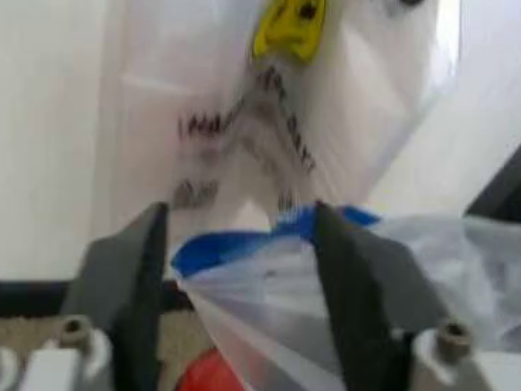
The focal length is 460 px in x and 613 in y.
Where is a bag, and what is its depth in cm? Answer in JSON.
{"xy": [292, 21], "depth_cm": 41.4}
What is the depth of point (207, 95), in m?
0.380
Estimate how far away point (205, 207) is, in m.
0.463
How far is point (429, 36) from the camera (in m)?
0.321
